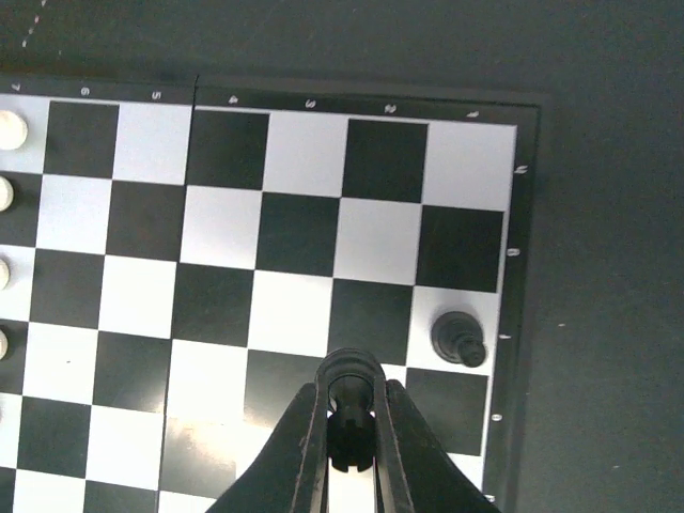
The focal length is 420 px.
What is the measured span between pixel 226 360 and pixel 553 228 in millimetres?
144

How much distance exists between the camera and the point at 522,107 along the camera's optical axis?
15.8 cm

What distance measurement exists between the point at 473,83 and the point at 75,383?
20.9cm

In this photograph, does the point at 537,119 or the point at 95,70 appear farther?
the point at 95,70

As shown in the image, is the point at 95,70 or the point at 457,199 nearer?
the point at 457,199

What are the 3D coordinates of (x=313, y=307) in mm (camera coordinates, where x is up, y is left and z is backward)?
(-19, 9, -164)

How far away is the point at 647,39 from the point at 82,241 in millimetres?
247

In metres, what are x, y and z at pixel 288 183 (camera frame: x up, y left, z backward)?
(0.029, 0.020, -0.166)

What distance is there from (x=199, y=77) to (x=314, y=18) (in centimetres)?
5.7

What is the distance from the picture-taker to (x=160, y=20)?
0.614 ft

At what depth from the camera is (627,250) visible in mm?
169

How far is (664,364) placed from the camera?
168mm

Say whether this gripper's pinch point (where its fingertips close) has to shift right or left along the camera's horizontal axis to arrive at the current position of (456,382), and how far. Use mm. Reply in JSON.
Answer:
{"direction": "right", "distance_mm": 43}

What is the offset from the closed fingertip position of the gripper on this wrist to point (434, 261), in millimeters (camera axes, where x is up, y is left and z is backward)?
(32, -34, -65)

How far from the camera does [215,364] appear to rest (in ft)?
0.551

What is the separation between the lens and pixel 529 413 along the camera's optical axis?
173mm

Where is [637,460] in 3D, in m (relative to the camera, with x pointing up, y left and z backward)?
(-0.083, -0.123, -0.169)

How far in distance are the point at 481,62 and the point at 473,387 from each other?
0.435 feet

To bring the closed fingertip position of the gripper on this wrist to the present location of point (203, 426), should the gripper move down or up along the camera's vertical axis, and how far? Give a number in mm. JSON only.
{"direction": "down", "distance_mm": 35}

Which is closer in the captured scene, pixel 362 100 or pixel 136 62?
pixel 362 100

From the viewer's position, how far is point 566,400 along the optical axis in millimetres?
172

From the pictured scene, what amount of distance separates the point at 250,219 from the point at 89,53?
11.4 centimetres

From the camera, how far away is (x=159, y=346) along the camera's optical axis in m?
0.170

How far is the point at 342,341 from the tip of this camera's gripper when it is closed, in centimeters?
6.8

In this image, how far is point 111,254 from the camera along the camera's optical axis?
0.172m
